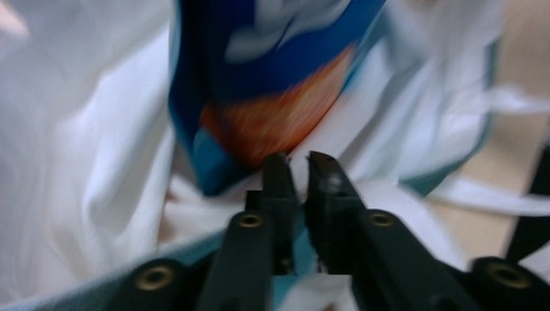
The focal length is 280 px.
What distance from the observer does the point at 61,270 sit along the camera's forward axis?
0.15 m

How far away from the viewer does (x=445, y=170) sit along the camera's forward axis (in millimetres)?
212

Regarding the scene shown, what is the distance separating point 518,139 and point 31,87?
37.4 centimetres

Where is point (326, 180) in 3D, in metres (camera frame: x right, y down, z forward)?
(0.015, 0.008, 0.085)

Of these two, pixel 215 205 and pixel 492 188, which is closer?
pixel 215 205

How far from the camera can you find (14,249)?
0.488ft

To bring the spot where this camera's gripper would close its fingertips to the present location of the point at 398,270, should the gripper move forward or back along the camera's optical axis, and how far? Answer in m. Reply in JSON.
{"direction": "back", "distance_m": 0.059}

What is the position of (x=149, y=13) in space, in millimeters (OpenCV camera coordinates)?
(-103, -117, 229)

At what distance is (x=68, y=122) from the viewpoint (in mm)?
184

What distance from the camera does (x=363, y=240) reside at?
0.07 m

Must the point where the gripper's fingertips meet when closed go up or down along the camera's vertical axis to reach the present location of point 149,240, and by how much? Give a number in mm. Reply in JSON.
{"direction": "down", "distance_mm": 41}

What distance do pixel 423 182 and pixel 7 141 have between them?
27.6 centimetres

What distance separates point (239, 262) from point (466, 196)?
0.689 ft

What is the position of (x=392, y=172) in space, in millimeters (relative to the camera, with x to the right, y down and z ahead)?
(86, 13, 207)

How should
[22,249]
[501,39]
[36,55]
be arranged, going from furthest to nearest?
[501,39]
[36,55]
[22,249]

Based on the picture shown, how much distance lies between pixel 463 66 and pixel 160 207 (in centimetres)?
28.9

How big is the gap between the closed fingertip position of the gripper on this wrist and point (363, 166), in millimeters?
103

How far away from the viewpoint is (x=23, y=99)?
0.605 ft

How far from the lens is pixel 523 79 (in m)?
0.27

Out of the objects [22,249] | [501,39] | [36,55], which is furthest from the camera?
[501,39]

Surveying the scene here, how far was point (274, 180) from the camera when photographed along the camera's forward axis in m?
0.09

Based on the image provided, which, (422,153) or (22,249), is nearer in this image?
(22,249)

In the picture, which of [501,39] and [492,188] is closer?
[492,188]

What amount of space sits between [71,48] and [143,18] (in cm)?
5.7

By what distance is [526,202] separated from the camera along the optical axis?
21.1 cm

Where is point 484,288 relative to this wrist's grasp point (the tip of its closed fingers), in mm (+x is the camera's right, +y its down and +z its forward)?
(33, 19, -57)
